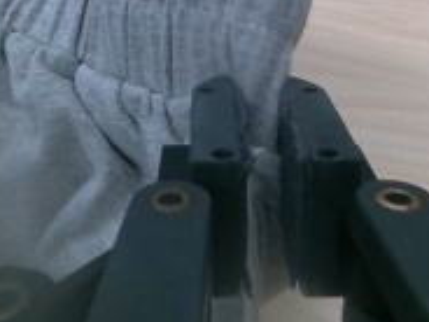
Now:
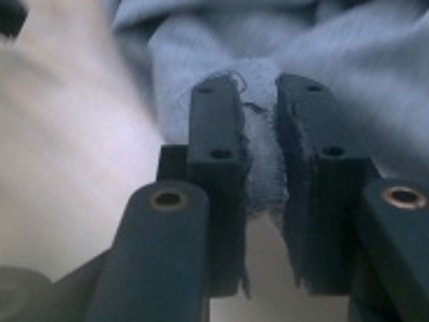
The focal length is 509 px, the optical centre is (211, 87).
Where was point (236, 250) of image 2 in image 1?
on the gripper
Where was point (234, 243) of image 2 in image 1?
on the gripper
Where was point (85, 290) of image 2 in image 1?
on the gripper
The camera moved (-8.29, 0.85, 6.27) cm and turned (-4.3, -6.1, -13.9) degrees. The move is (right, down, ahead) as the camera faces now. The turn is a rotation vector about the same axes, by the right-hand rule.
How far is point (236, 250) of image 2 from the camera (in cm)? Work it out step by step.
Same point in image 1: it moves with the camera, so can't triangulate
Depth by eye ≈ 8.5 cm
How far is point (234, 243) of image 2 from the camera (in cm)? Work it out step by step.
Same point in image 1: it moves with the camera, so can't triangulate
Depth by eye ≈ 8.4 cm
